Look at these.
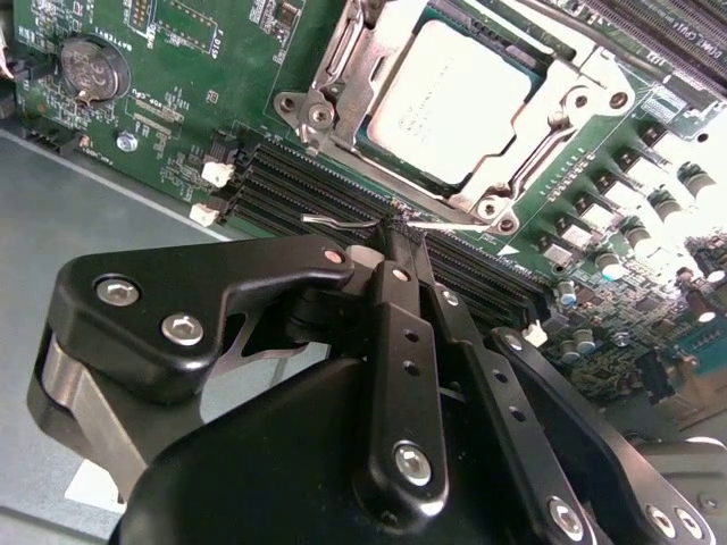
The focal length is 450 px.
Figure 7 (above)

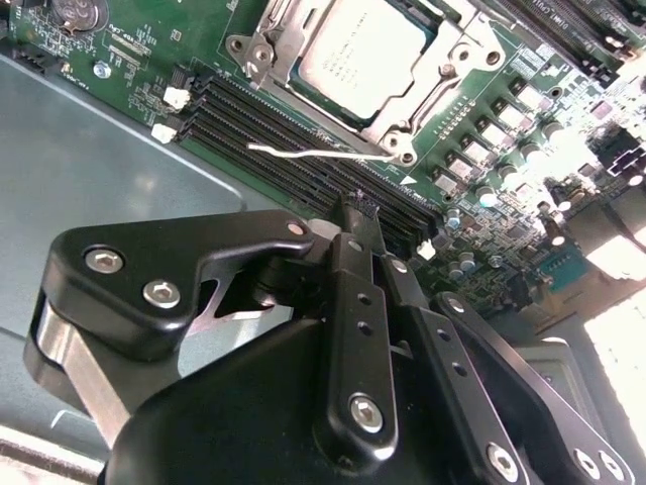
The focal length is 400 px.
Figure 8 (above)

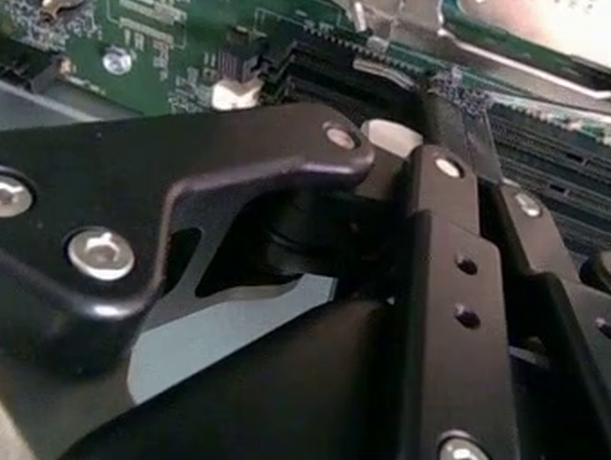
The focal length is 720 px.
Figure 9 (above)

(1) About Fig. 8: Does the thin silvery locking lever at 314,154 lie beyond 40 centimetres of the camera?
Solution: nope
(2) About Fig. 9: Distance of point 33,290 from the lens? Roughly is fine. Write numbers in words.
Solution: seven centimetres
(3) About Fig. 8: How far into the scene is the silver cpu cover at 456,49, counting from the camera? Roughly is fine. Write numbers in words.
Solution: sixteen centimetres
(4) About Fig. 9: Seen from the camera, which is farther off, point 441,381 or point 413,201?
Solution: point 413,201
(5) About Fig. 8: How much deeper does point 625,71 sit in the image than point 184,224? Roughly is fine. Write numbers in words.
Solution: five centimetres
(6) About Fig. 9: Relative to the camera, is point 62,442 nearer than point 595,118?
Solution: yep
